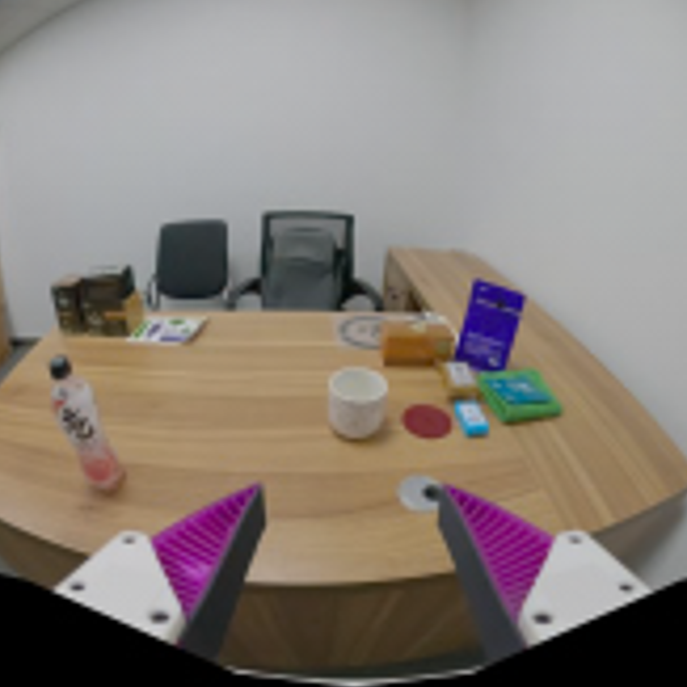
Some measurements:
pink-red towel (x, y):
pink-red towel not visible
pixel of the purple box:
(x=495, y=318)
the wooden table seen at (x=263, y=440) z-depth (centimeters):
57
